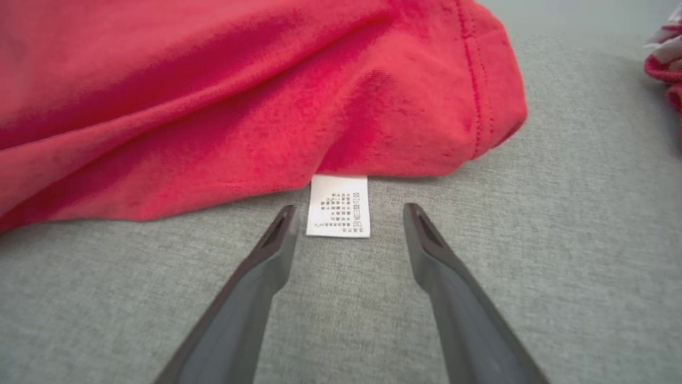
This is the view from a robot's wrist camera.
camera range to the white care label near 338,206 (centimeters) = 11.5
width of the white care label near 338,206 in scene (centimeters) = 2.6
